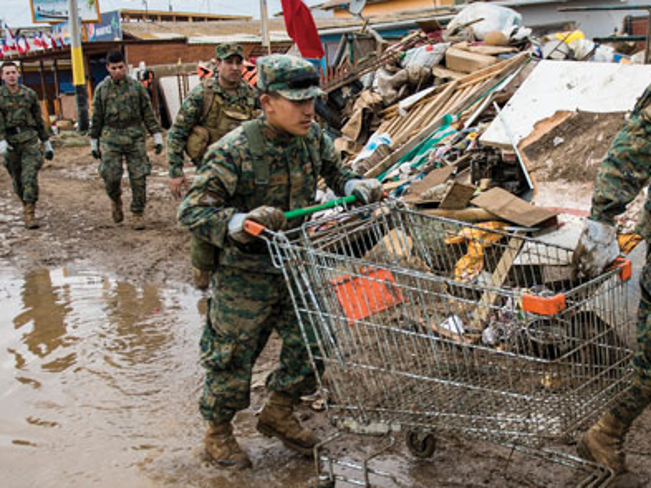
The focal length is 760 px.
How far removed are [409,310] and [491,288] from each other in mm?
504

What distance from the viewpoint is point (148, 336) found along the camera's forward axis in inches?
238

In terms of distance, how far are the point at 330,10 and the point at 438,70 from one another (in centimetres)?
3164

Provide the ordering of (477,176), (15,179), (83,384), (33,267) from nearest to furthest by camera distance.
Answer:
(83,384) < (477,176) < (33,267) < (15,179)

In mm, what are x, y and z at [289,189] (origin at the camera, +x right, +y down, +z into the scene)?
(-169, -267, 3773)

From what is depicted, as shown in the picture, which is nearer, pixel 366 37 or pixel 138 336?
pixel 138 336

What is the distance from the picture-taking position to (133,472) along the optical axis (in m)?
4.00

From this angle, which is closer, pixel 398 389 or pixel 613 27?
pixel 398 389

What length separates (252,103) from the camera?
23.9ft

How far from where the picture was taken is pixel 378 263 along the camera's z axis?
10.4ft

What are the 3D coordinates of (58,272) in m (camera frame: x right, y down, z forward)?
(-2.66, 0.28, 8.06)

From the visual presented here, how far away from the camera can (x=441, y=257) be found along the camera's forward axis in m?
4.13

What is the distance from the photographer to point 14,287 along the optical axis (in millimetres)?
7582

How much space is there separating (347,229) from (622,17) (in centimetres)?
1990

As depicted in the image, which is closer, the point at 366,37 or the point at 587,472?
the point at 587,472

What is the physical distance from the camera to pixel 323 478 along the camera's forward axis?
3345mm

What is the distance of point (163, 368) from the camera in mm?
5403

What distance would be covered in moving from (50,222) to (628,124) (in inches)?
365

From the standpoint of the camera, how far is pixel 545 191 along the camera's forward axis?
5.73m

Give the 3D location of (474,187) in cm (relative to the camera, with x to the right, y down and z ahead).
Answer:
(117, -44, 587)

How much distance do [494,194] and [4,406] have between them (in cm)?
351

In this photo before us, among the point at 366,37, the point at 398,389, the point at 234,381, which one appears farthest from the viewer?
the point at 366,37

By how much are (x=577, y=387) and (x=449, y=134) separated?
5.40 m
